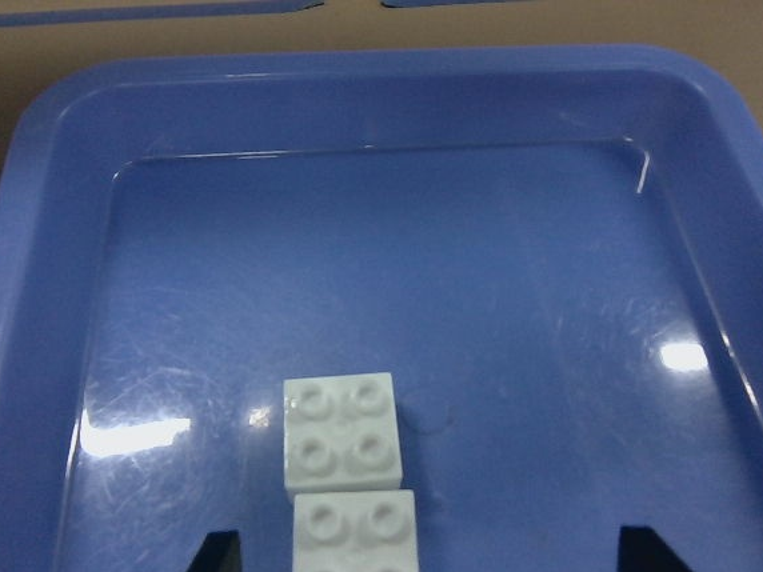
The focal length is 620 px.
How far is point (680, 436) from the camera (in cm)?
21.2
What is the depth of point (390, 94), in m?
0.247
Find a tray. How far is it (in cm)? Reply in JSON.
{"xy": [554, 236], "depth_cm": 25.5}
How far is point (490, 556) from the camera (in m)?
0.193
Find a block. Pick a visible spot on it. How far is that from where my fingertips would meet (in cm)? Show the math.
Where the fingertips would meet: at (427, 547), depth ≈ 16.0 cm
Block: at (355, 559), depth ≈ 16.8 cm
Forward = object depth - fingertip depth = 16.8 - 16.0 = 0.8 cm
Right of the fingertips ≈ -1.9 cm
Down from the fingertips ≈ 0.6 cm
Total distance = √(forward² + right² + down²) = √(0.8² + (-1.9)² + 0.6²) = 2.1 cm
